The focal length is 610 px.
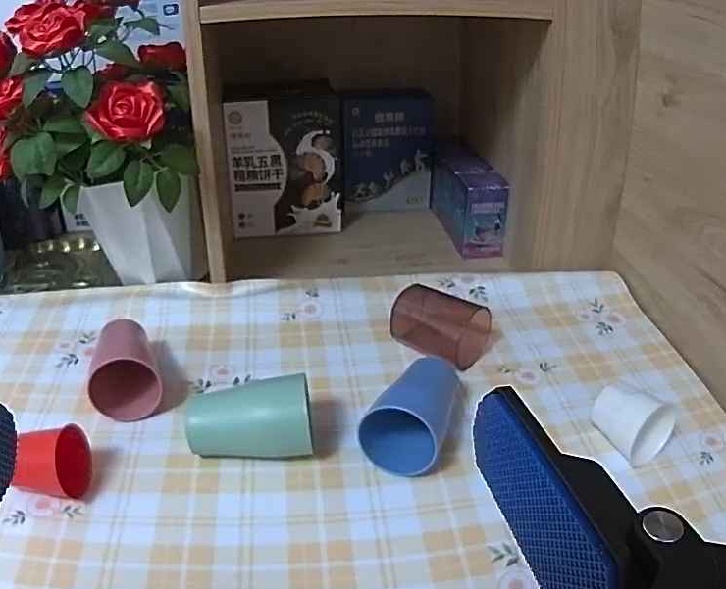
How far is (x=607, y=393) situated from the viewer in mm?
536

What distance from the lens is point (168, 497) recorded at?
47.0 centimetres

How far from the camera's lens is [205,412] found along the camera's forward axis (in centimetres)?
49.2

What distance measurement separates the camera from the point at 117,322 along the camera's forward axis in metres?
0.595

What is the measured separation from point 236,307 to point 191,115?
0.234m

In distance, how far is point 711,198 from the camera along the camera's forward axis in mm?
583

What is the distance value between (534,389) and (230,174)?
54.6 cm

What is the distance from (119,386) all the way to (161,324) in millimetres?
133

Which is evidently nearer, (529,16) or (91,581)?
(91,581)

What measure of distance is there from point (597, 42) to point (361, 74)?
17.32 inches

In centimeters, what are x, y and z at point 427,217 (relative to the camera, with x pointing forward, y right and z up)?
(102.3, 11.1, 12.9)

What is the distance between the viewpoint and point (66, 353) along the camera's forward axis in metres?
0.628

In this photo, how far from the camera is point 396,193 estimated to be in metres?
1.024

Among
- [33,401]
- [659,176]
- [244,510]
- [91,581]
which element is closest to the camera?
[91,581]

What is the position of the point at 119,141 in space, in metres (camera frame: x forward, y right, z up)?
(0.562, -0.243, 0.154)

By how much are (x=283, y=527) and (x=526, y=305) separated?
43.3cm

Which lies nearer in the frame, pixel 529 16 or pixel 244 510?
pixel 244 510

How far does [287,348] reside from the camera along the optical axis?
2.182 feet

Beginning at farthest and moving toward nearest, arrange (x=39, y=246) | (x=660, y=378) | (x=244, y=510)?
(x=39, y=246)
(x=660, y=378)
(x=244, y=510)

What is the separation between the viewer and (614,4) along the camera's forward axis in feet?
2.085

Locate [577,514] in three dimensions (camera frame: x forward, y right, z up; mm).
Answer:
(83, 33, -33)

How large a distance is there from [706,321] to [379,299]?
0.401 meters

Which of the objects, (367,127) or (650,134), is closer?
(650,134)
